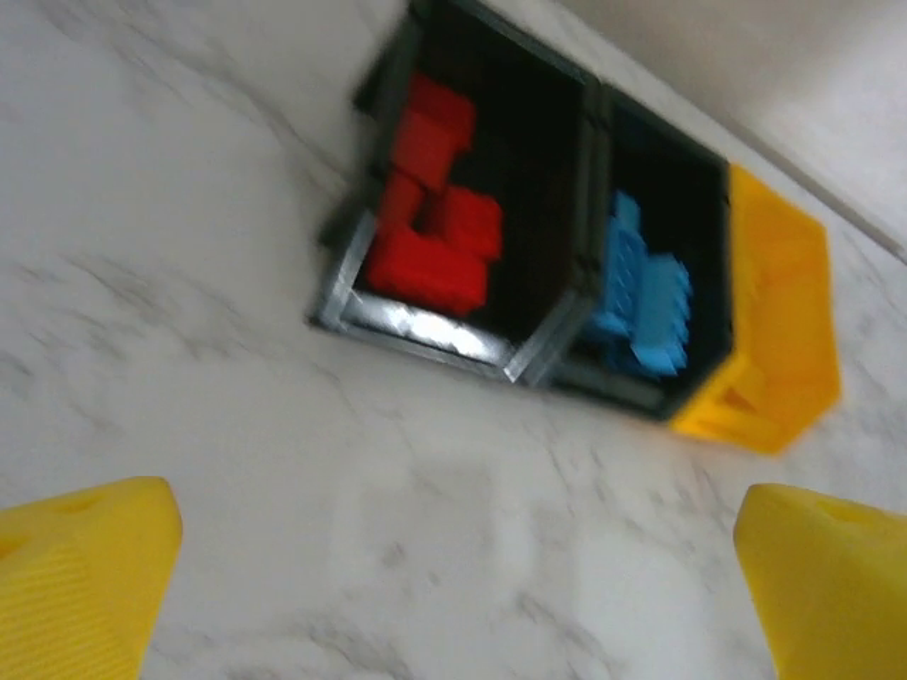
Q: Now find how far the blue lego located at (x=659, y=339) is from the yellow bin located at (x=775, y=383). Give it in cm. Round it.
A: approx. 16 cm
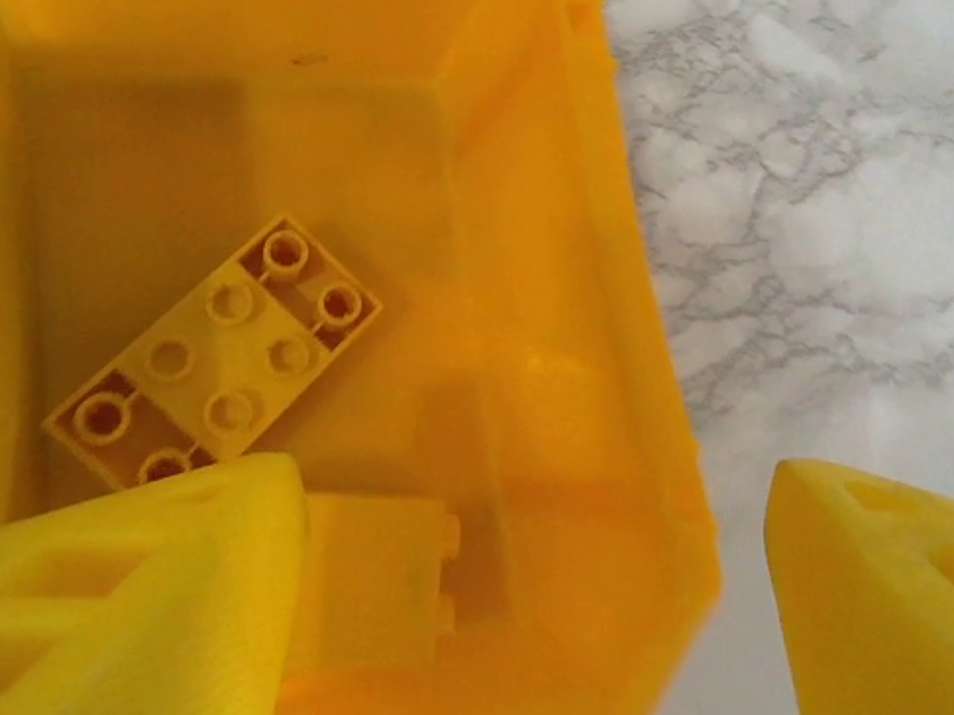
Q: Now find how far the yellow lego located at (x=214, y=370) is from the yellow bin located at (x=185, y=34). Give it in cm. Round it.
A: approx. 8 cm
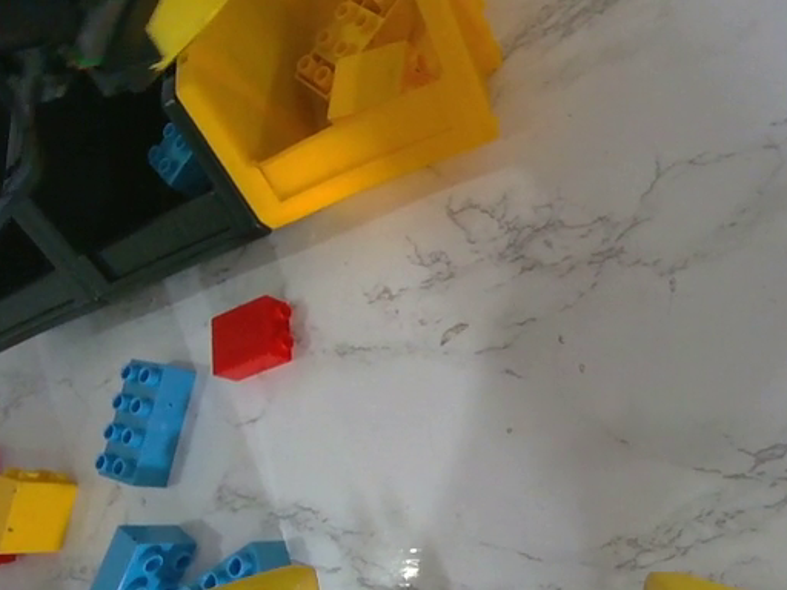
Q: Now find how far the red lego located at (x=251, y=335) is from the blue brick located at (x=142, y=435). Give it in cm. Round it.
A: approx. 8 cm
